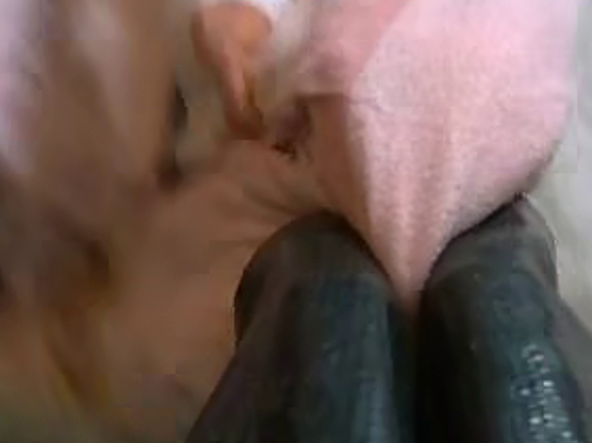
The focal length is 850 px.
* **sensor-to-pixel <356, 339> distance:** 0.063 m.
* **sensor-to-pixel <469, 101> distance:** 0.080 m.
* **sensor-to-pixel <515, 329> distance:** 0.063 m.
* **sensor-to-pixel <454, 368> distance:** 0.063 m.
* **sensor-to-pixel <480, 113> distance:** 0.080 m.
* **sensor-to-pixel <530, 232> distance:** 0.080 m.
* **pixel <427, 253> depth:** 0.075 m.
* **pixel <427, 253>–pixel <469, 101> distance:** 0.017 m.
